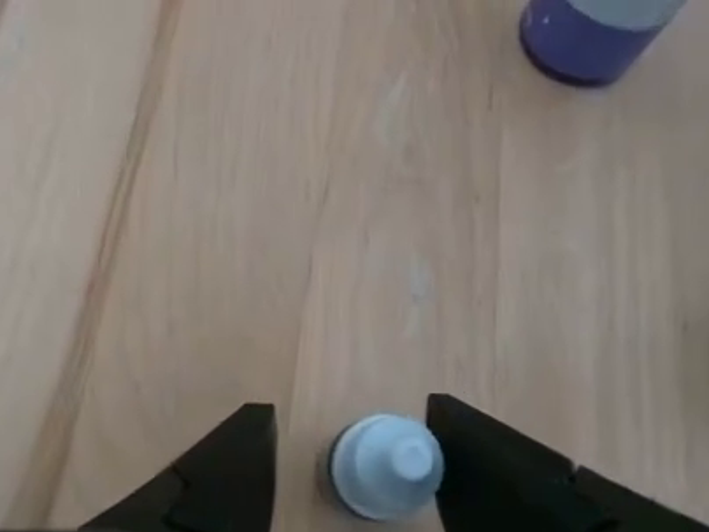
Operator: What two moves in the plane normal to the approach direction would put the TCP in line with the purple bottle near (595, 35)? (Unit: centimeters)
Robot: right: 6.8 / up: 7.3
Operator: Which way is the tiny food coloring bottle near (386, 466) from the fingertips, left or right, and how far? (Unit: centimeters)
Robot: right: 0.4
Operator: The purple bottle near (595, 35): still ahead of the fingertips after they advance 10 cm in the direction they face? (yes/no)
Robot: No.
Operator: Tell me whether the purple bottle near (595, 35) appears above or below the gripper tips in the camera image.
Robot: Above.
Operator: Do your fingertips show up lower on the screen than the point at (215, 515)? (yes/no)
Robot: No.
